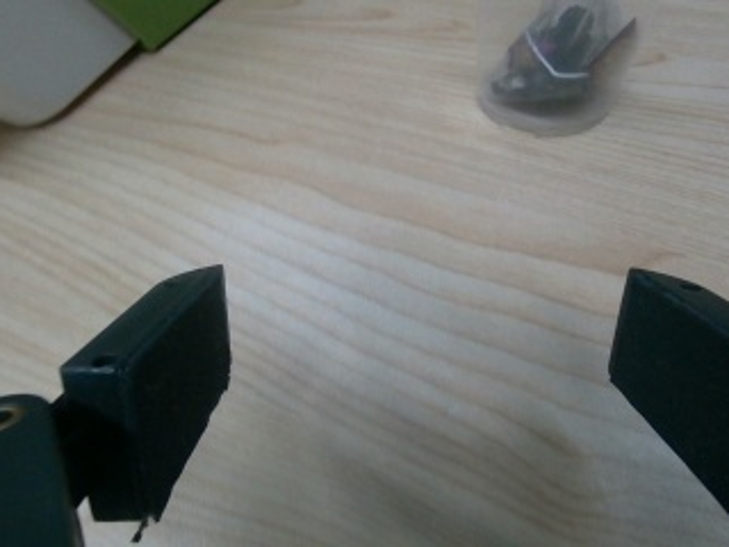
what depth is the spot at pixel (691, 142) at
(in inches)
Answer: around 6.4 inches
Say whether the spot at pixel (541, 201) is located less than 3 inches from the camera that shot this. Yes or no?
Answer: no
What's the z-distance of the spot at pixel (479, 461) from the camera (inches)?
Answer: around 4.5 inches
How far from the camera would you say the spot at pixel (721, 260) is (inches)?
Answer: around 5.4 inches
